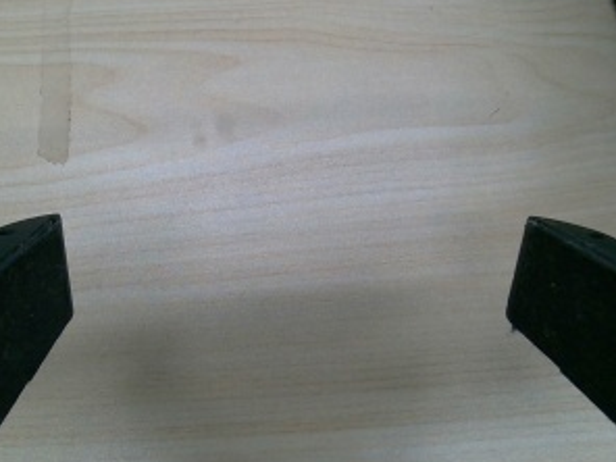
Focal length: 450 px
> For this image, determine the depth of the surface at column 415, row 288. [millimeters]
130
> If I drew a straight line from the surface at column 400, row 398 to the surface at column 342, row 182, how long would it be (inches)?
2.4
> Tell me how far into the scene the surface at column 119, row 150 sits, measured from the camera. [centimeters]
13.1
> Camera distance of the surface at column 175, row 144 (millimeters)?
134
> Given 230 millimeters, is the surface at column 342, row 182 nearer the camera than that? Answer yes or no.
Yes
